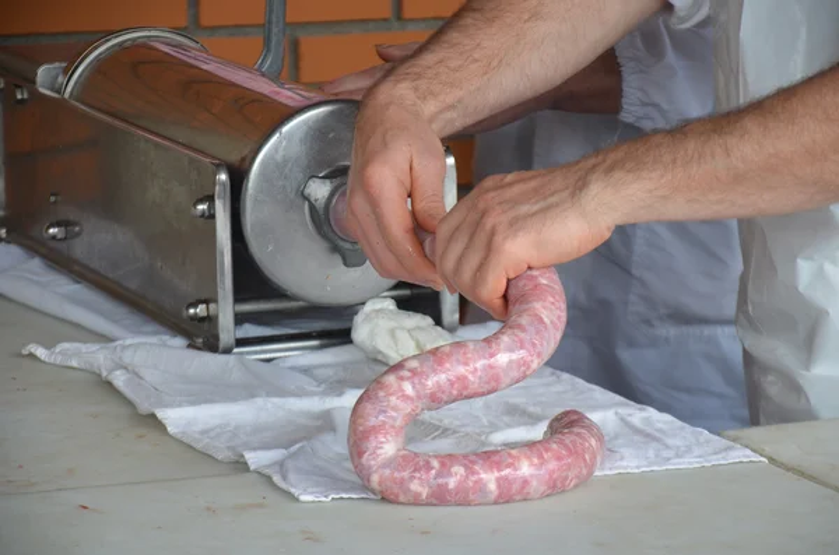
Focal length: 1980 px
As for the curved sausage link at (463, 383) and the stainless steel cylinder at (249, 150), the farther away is the stainless steel cylinder.
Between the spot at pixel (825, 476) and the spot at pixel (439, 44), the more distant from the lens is the spot at pixel (439, 44).
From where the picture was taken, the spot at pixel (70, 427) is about 4.9ft away.
